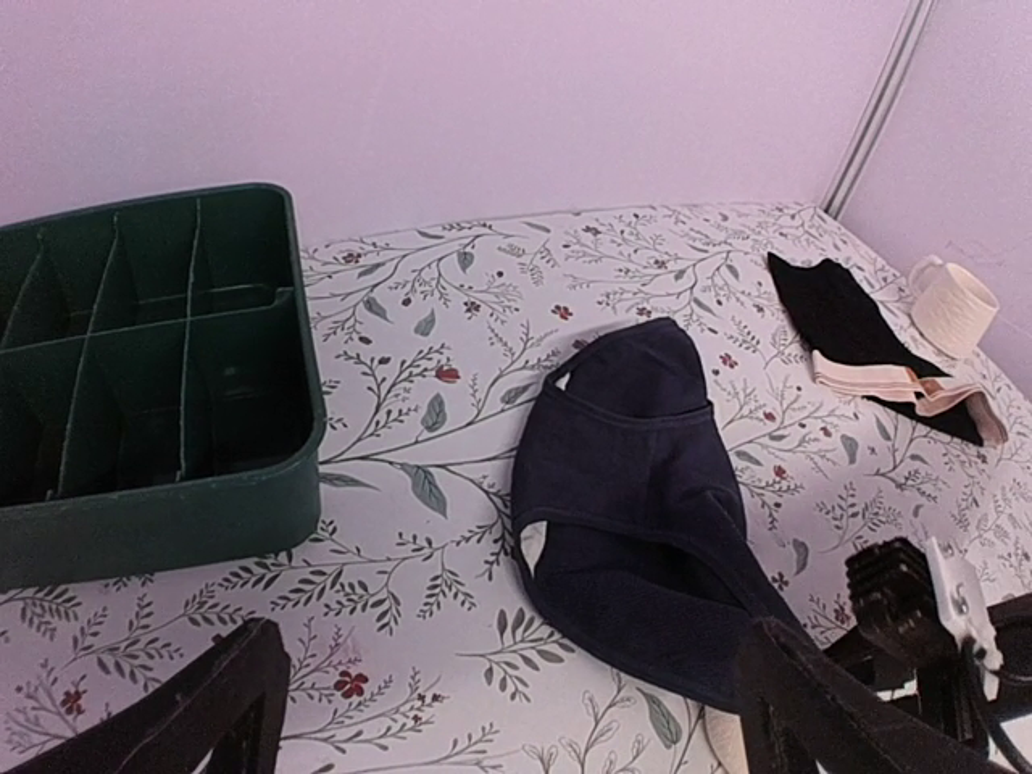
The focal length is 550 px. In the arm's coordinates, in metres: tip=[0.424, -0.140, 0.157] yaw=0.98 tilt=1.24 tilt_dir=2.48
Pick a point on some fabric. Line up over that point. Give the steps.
Fabric: at (647, 573)
Going straight down, the gripper lands at: (447, 748)
Offset right in the picture ≈ 0.098 m
Offset up in the picture ≈ 0.090 m
Picture right, in the arm's axes = (cos(yaw), sin(yaw)) = (cos(0.98), sin(0.98)) = (0.557, 0.830)
Picture up, in the arm's axes = (-sin(yaw), cos(yaw)) = (-0.830, 0.557)
Move = offset right · picture right + offset up · picture up = 0.098 · (0.557, 0.830) + 0.090 · (-0.830, 0.557) = (-0.020, 0.131) m
New position = tip + move = (0.424, -0.140) + (-0.020, 0.131) = (0.404, -0.009) m
Length of the move = √((-0.020)² + 0.131²) = 0.133 m
Lined up before the move (within 0.02 m)? 0.133 ≥ 0.02, so no
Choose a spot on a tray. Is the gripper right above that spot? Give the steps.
Tray: at (163, 415)
Going straight down, the gripper lands at: (447, 748)
Offset right in the picture ≈ -0.185 m
Offset up in the picture ≈ 0.157 m
Picture right, in the arm's axes = (cos(yaw), sin(yaw)) = (cos(0.98), sin(0.98)) = (0.557, 0.830)
Picture up, in the arm's axes = (-sin(yaw), cos(yaw)) = (-0.830, 0.557)
Move = offset right · picture right + offset up · picture up = -0.185 · (0.557, 0.830) + 0.157 · (-0.830, 0.557) = (-0.233, -0.066) m
New position = tip + move = (0.424, -0.140) + (-0.233, -0.066) = (0.191, -0.206) m
Length of the move = √((-0.233)² + (-0.066)²) = 0.242 m
Lined up (within 0.02 m)? 0.242 ≥ 0.02, so no
